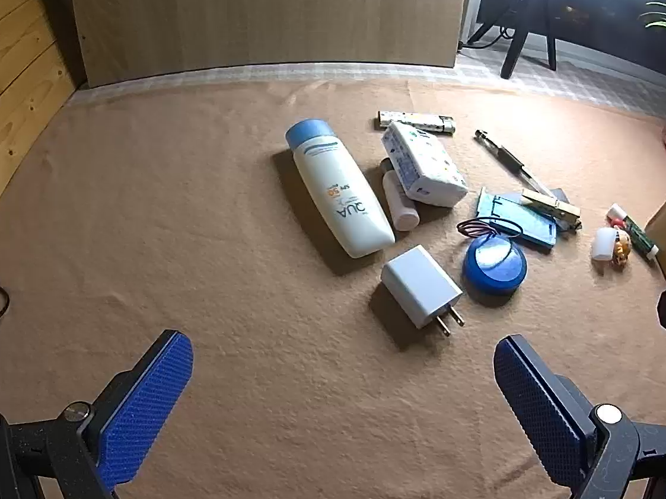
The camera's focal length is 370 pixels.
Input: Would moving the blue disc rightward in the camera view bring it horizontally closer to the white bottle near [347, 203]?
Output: No.
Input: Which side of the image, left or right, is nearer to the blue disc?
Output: Right.
